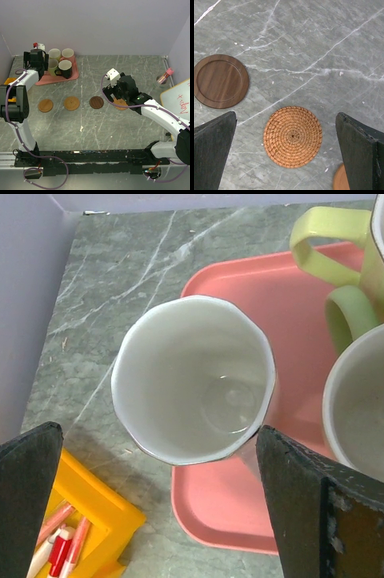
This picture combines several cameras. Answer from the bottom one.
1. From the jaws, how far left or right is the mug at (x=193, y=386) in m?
0.021 to the right
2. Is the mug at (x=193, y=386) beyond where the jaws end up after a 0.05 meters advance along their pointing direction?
yes
